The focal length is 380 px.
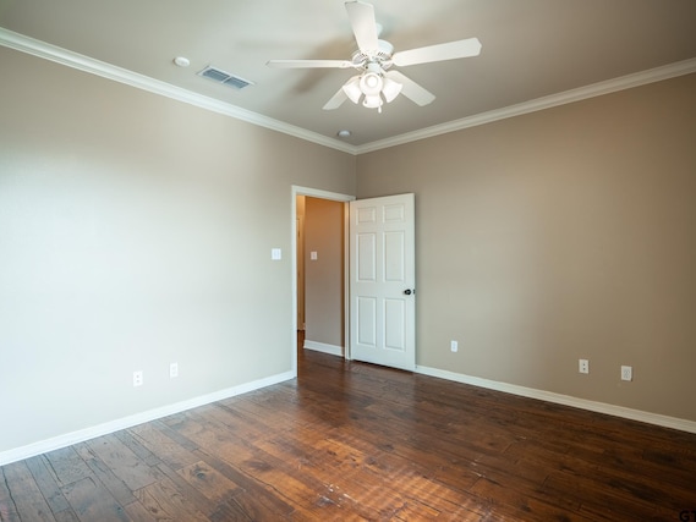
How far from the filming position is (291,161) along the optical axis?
4294 mm

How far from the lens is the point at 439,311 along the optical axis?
14.1ft

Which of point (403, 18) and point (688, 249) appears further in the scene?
point (688, 249)

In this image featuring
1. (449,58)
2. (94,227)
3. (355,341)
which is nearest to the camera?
(449,58)

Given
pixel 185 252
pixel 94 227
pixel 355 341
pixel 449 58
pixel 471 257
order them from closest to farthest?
pixel 449 58 → pixel 94 227 → pixel 185 252 → pixel 471 257 → pixel 355 341

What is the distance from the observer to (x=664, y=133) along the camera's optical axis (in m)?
3.01

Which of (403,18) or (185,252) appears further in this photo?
(185,252)

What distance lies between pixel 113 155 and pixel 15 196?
0.69m

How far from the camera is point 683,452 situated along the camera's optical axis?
8.46 ft

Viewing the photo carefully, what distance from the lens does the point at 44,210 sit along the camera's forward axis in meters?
2.67

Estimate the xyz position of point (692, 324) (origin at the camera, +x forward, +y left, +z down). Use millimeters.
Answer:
(2895, -2622, 485)

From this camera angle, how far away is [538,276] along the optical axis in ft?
11.8

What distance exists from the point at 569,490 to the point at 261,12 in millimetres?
3315

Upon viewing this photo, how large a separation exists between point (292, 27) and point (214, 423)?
297 centimetres

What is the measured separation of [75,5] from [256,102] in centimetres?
153

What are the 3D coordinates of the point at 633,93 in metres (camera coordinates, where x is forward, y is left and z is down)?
(3.13, -2.34, -1.38)

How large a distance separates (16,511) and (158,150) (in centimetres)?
256

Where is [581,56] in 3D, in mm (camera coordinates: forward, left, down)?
(2801, -1717, -1501)

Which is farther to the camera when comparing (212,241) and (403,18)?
(212,241)

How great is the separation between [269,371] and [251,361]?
0.27 meters

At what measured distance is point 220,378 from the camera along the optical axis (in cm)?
364

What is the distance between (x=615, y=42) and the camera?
2610mm

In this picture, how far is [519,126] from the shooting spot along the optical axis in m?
3.73
